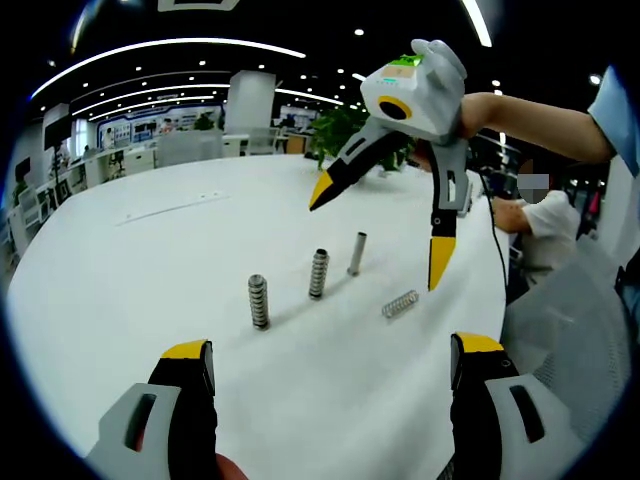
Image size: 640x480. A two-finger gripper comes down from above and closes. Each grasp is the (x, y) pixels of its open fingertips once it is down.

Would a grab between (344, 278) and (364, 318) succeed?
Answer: No

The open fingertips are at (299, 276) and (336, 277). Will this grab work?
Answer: Yes

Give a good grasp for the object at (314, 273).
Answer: [[299, 277], [336, 276]]

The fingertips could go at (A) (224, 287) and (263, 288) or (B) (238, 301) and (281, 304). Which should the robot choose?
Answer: B

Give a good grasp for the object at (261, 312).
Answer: [[232, 300], [287, 308]]

